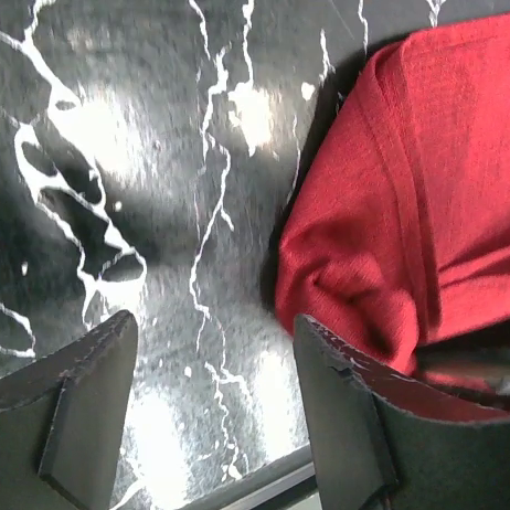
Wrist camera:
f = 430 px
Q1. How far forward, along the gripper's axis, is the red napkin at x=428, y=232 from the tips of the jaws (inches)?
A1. approximately 3.2 in

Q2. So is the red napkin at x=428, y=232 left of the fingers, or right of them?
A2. right

